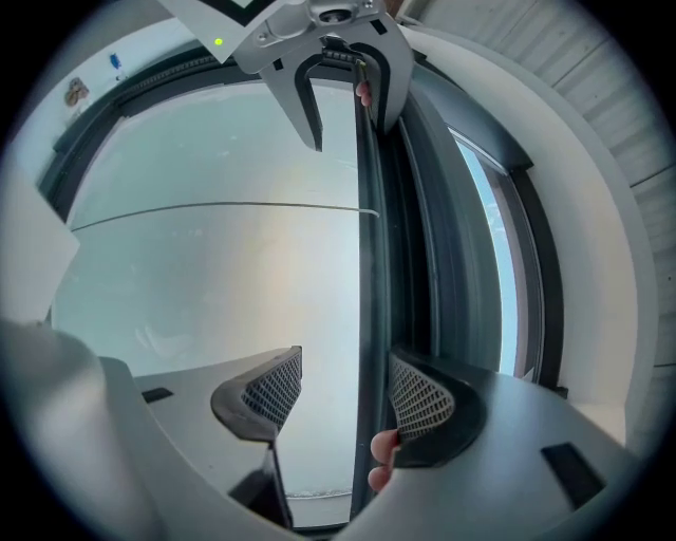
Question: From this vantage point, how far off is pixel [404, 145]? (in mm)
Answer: 116 millimetres

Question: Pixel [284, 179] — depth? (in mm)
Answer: 185 millimetres

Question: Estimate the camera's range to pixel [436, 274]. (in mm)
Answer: 94 millimetres

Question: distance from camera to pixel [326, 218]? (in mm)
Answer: 187 millimetres

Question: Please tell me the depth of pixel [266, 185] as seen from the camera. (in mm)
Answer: 178 millimetres

